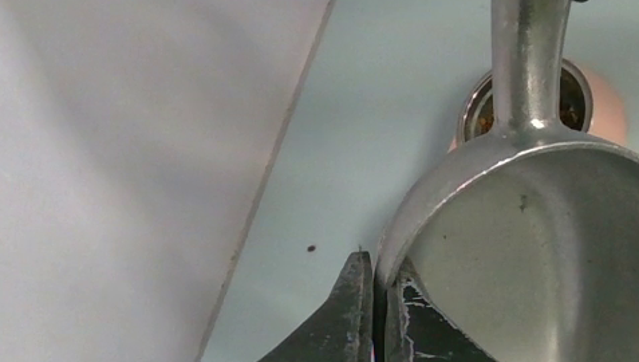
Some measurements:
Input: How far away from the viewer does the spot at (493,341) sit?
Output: It's about 0.164 m away.
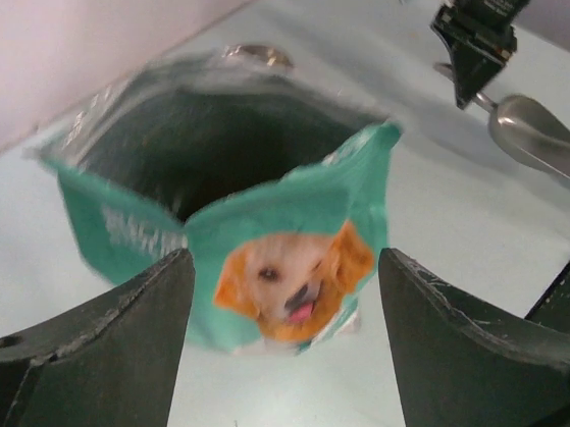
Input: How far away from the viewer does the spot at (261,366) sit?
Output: It's about 0.514 m away.
